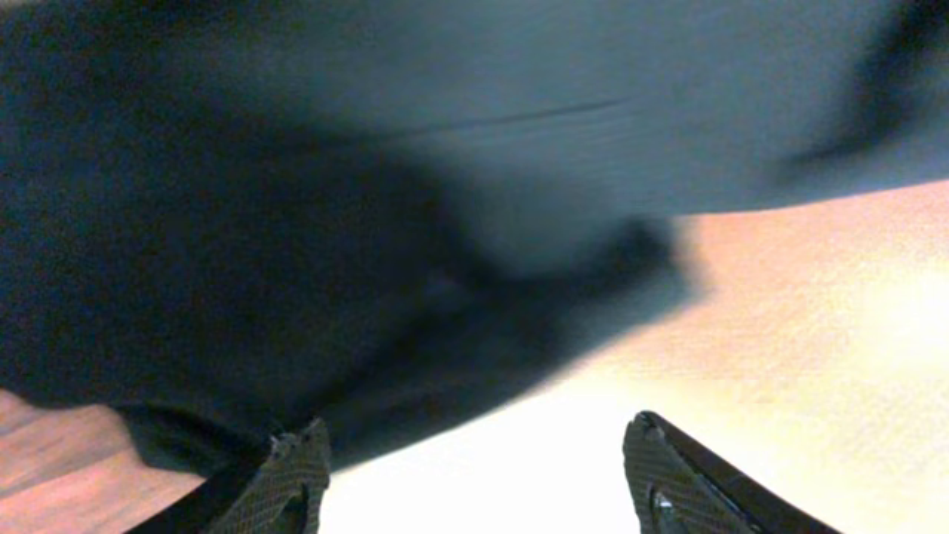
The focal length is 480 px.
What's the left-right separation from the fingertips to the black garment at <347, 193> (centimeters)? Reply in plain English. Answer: Compared with the fingertips, the black garment at <347, 193> sits off to the side by 3.8cm to the left.
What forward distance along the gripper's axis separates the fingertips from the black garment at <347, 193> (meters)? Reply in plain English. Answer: The along-axis distance from the fingertips to the black garment at <347, 193> works out to 0.068m.
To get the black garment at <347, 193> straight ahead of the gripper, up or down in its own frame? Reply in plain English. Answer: In the gripper's frame, pointing straight at the black garment at <347, 193> requires the gripper to move up.
